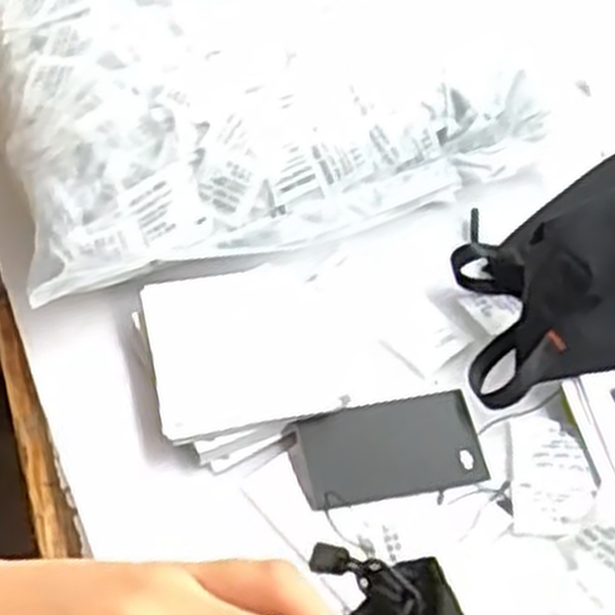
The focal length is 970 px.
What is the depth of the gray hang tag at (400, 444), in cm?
50.7
